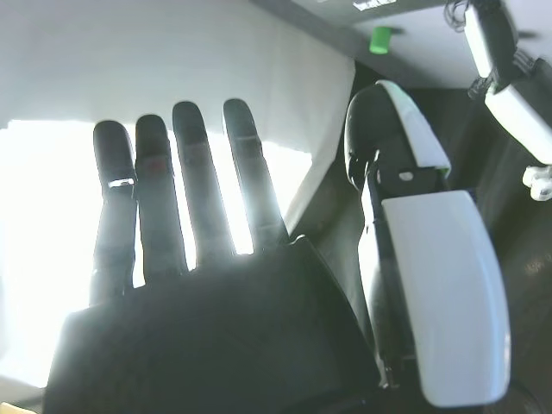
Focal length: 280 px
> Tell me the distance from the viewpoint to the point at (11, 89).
29.2 cm
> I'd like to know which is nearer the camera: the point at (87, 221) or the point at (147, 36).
the point at (147, 36)
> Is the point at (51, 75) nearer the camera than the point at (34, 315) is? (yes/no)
yes
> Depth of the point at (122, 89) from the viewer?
35.5 cm
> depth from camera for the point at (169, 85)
38.4 cm
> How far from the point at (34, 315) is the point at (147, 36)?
47.0 cm
